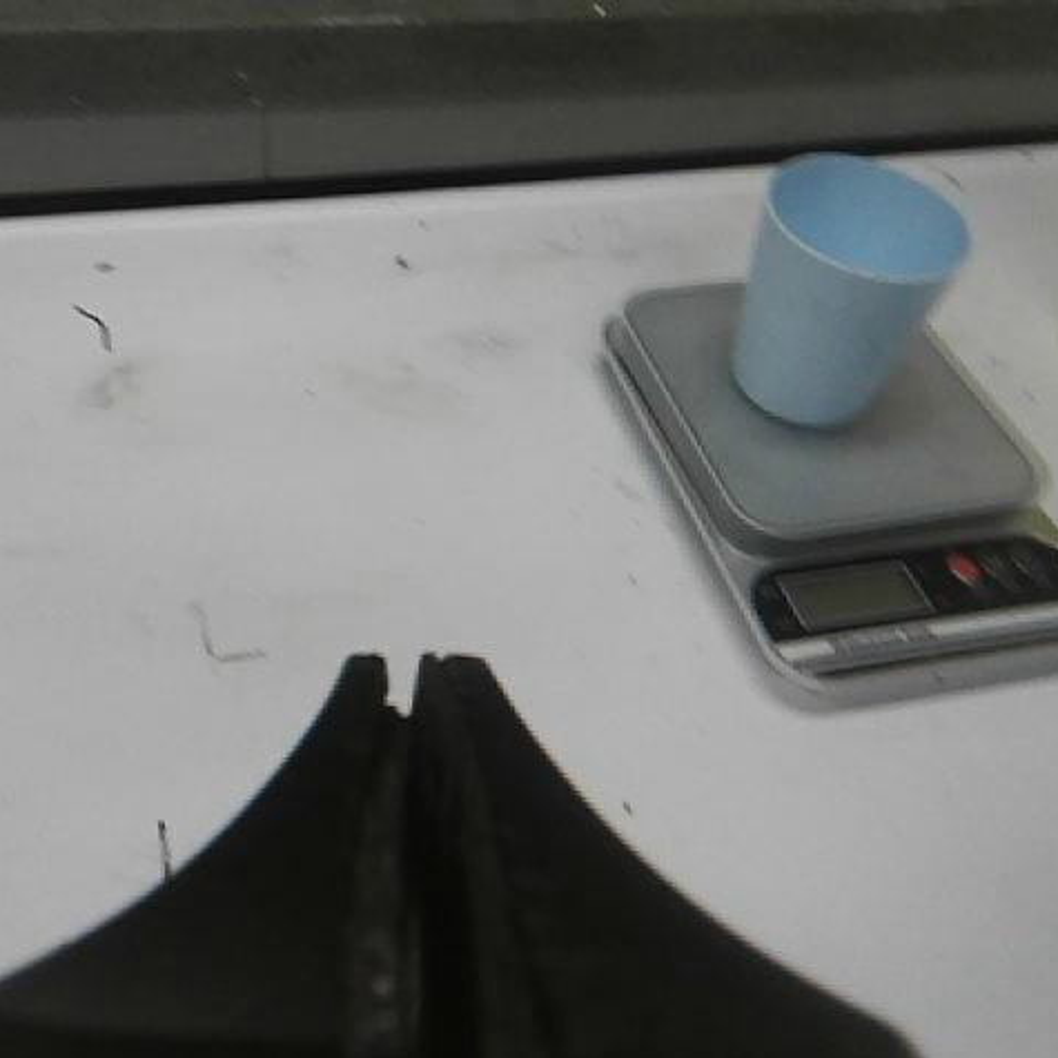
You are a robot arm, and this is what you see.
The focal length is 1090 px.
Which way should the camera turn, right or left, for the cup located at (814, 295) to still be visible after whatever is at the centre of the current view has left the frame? Right.
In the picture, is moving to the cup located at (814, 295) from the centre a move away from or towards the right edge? Towards.
